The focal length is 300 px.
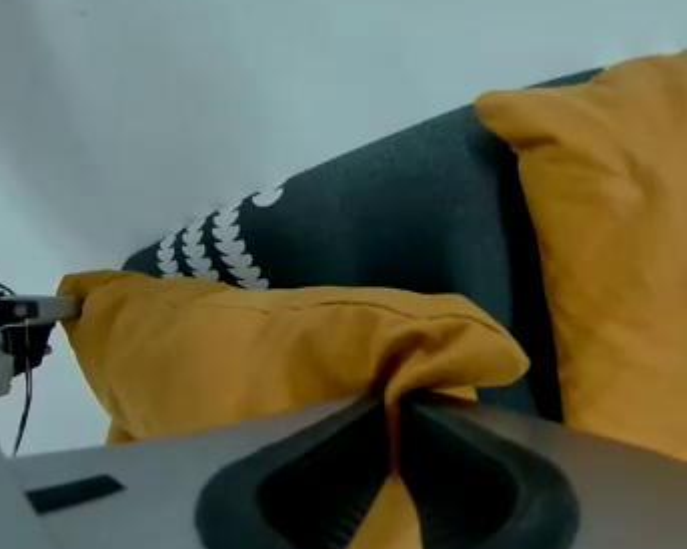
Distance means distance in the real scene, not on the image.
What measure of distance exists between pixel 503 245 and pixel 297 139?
23.0cm

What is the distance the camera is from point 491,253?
0.824ft

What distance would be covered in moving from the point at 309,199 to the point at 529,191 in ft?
0.698

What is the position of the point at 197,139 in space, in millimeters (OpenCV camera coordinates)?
(-166, -143, 308)

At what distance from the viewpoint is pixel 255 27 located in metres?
0.209

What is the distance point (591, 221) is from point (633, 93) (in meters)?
0.077

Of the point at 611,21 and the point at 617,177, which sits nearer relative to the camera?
the point at 617,177

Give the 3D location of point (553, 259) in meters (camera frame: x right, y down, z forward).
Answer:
(0.124, -0.006, 0.152)

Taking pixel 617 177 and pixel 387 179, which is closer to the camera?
pixel 617 177

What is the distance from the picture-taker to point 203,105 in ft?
0.899

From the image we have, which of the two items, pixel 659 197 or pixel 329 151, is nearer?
pixel 659 197

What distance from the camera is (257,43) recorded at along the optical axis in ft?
0.722

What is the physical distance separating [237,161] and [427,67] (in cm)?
22.6

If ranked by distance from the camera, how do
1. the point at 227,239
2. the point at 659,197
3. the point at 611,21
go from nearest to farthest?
the point at 659,197, the point at 611,21, the point at 227,239

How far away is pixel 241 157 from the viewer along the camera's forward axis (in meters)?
0.322

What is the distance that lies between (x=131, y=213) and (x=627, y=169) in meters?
0.558

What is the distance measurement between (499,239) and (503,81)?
147mm

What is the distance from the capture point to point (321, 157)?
30.9cm

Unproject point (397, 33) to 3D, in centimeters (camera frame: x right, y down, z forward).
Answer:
(3.7, -19.7, 19.9)

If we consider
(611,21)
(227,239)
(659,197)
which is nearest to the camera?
(659,197)

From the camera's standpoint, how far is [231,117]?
28.3cm

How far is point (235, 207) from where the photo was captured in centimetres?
36.1

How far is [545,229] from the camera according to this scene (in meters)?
0.150
